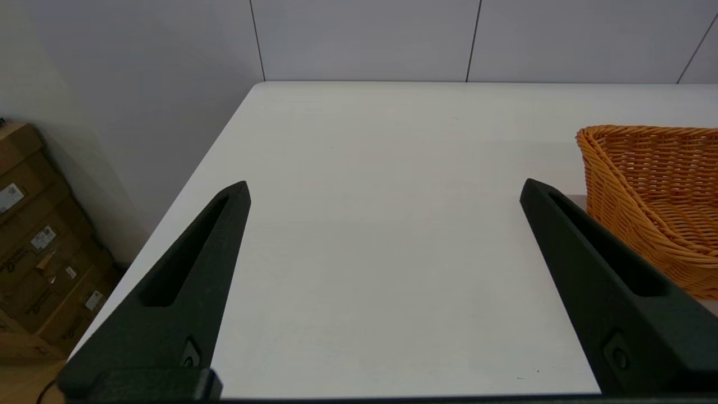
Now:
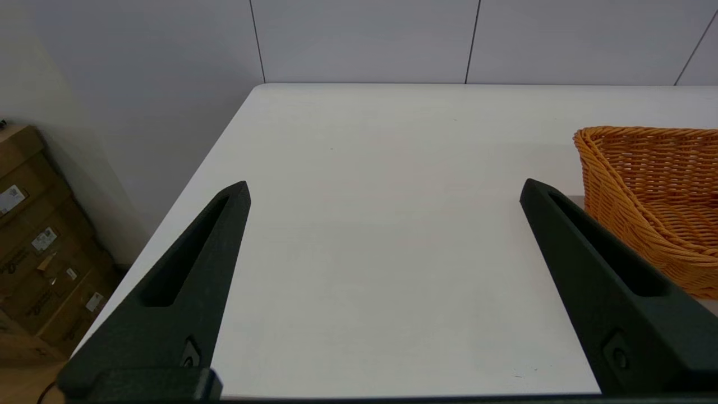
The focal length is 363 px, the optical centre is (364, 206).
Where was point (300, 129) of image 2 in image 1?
[301, 128]
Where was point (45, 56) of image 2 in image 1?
[44, 54]
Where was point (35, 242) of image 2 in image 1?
[34, 241]
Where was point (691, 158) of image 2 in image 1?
[694, 157]
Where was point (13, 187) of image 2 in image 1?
[12, 185]
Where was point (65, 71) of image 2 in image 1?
[64, 69]
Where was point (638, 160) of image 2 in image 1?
[641, 160]
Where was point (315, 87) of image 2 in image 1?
[315, 85]
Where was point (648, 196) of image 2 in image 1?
[651, 195]
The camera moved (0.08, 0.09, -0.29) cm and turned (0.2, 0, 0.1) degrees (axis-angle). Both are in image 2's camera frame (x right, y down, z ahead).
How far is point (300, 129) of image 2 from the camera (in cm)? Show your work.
In image 1: (301, 128)
Lens distortion: small
Corrected for the turn = (301, 128) rotated by (-0.2, 0, -0.1) degrees = (301, 129)
Disparity in x = 301 - 300 = 1 px, too small to triangulate
Depth by eye ≈ 57.1 cm
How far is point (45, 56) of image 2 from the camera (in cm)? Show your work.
In image 1: (44, 54)
Lens distortion: small
Corrected for the turn = (44, 54) rotated by (-0.2, 0, -0.1) degrees = (44, 56)
Disparity in x = 44 - 45 = -1 px, too small to triangulate
Depth by eye ≈ 73.2 cm
